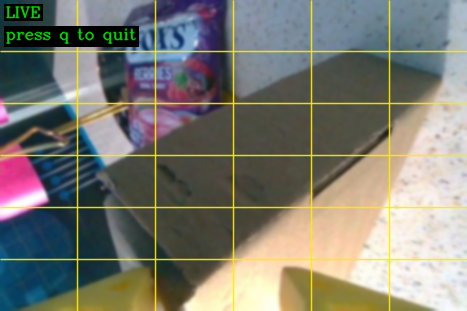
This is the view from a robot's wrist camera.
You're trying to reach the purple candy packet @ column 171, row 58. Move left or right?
left
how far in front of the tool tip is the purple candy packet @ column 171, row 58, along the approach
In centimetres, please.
20.9 cm
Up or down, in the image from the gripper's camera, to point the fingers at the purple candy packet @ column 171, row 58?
up
